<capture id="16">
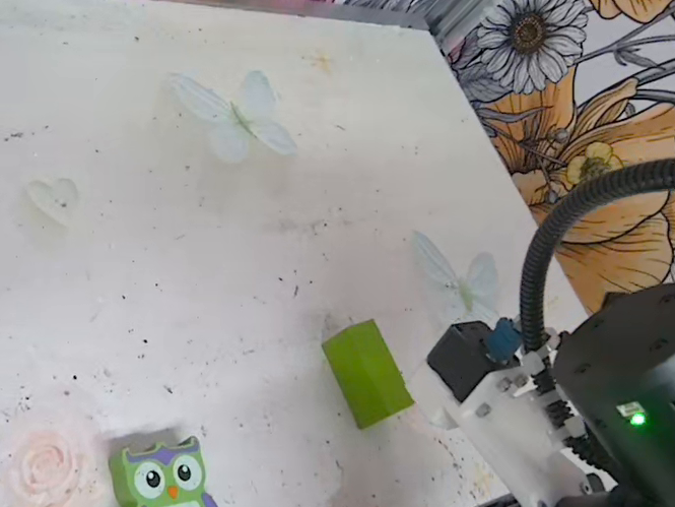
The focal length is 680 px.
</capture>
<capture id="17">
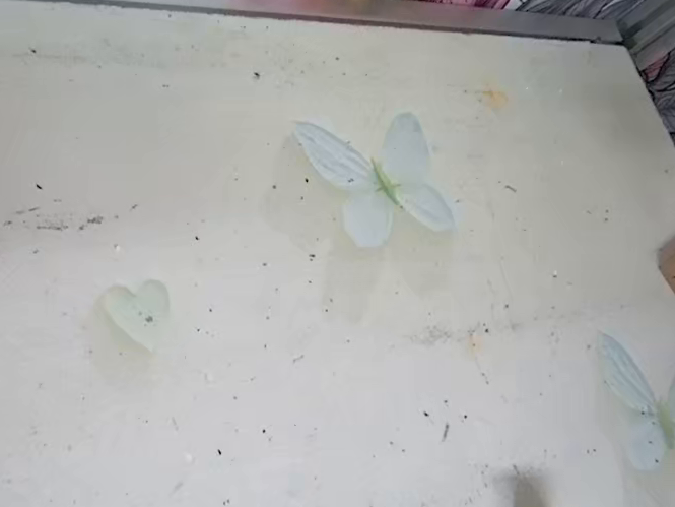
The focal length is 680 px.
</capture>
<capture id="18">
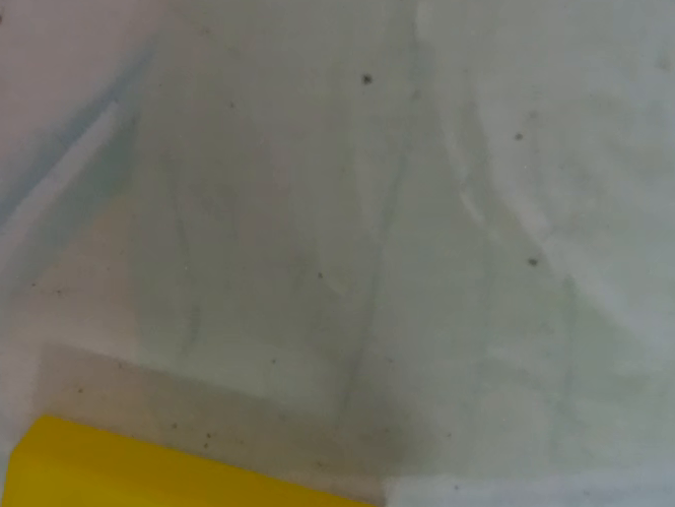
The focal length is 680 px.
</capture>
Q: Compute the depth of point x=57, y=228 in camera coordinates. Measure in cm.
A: 10.4cm
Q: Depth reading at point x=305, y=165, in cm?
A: 10.6cm
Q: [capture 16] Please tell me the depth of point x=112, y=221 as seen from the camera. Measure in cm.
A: 42.5cm
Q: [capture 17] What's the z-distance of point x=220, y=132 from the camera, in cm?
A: 38.6cm
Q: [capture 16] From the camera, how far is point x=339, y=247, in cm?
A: 55.3cm
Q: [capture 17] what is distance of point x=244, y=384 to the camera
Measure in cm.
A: 33.5cm
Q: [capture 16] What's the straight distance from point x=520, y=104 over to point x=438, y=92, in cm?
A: 13.0cm
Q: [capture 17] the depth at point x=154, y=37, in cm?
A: 38.4cm
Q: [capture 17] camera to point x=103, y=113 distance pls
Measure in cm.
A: 34.6cm
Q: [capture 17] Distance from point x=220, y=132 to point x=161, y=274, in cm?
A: 9.5cm
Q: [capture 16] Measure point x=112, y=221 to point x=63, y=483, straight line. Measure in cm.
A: 16.0cm
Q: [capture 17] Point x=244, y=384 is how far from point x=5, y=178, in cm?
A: 14.8cm
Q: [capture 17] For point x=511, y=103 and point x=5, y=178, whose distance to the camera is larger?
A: Point x=511, y=103
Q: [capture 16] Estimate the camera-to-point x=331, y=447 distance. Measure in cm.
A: 45.6cm
